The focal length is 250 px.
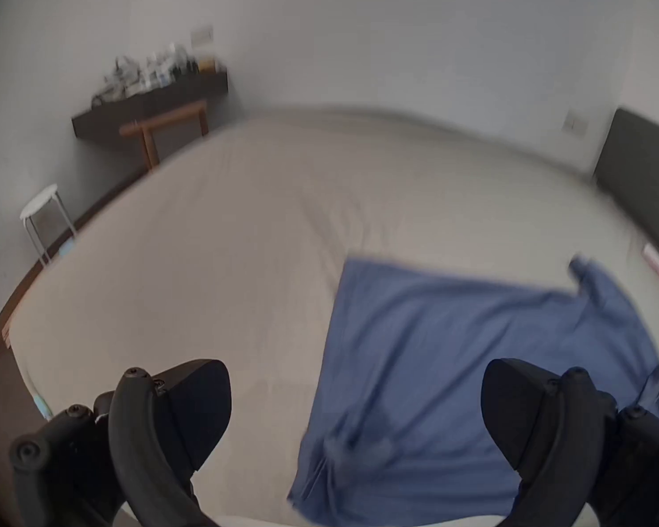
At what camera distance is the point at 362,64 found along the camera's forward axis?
0.958 meters

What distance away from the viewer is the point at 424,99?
999mm

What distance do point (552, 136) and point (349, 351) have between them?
1526 mm

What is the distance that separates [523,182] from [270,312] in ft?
2.936

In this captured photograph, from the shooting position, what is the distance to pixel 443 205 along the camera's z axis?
530mm

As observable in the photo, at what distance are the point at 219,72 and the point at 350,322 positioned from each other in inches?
59.14

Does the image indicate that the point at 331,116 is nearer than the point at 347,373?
No

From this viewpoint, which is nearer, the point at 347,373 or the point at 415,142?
the point at 347,373

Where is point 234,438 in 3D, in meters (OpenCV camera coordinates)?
(-0.104, 0.186, 0.218)

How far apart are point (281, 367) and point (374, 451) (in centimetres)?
13.9

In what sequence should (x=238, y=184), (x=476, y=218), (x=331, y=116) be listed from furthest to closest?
(x=331, y=116) → (x=238, y=184) → (x=476, y=218)

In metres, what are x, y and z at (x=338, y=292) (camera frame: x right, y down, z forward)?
(0.012, 0.041, 0.357)

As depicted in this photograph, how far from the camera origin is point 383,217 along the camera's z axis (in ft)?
1.599

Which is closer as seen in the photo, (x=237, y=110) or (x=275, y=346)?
(x=275, y=346)

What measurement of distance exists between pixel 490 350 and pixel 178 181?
0.793m

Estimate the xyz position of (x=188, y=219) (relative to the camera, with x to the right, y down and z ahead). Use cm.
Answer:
(-29.8, -8.6, 47.6)

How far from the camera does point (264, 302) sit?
344 mm

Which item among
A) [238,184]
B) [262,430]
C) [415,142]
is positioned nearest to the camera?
[262,430]

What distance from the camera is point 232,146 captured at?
77.5cm

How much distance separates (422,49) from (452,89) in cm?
24.9

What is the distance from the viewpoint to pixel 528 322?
1.007 ft

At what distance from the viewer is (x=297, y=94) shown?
1142mm

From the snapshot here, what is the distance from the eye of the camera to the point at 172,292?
34.7cm
